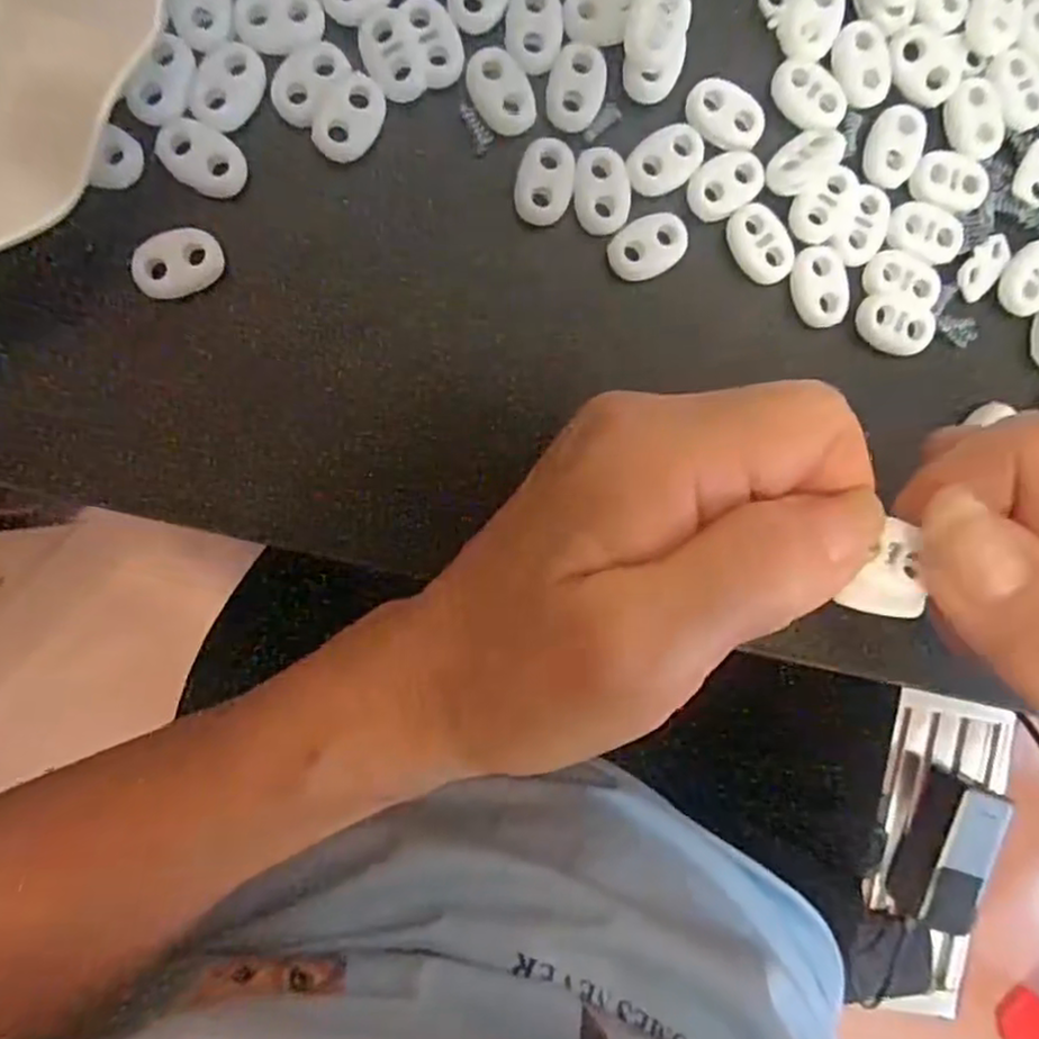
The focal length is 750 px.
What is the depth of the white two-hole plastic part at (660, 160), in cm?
20.2
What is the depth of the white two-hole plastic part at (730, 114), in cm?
20.5
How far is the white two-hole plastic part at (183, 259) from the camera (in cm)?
18.9
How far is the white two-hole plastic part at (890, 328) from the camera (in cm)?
21.3
